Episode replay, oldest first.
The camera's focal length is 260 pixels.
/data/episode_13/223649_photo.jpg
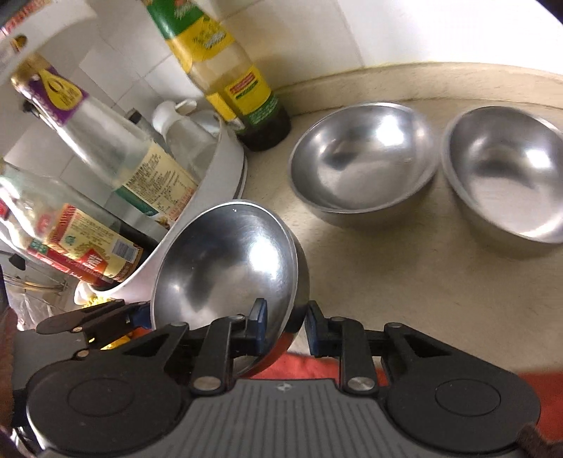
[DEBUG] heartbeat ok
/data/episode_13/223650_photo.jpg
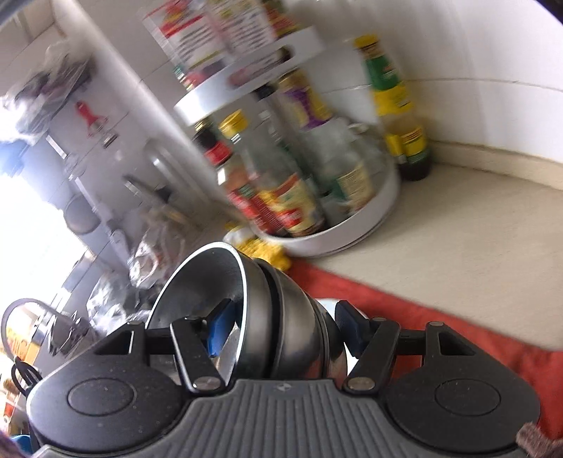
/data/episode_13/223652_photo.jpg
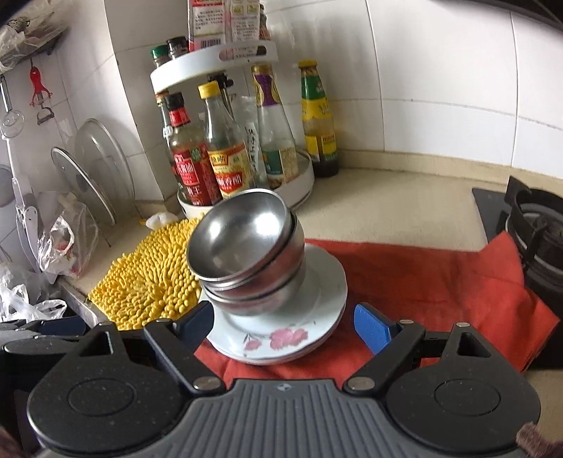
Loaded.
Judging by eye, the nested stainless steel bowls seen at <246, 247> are 257 mm from the camera.
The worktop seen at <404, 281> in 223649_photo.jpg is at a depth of 165 mm.
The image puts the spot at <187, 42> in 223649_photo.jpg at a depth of 188 mm.
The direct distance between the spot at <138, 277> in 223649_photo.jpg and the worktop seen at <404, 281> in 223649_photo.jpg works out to 236 mm.
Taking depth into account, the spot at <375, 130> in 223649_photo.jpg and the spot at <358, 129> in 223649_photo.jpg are 14 mm apart.
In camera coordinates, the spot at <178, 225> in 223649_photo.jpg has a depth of 227 mm.
